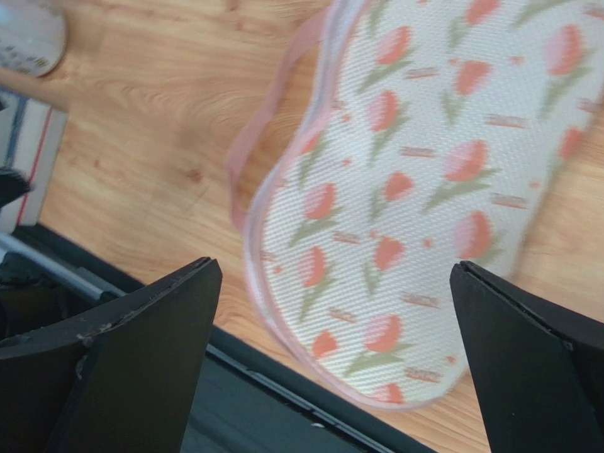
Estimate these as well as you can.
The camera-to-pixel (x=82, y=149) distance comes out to 453 millimetres.
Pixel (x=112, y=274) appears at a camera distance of 426 millimetres.
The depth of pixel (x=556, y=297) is 249 millimetres.
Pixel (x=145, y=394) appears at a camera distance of 99 millimetres.
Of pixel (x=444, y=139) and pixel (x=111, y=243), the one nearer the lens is pixel (x=444, y=139).
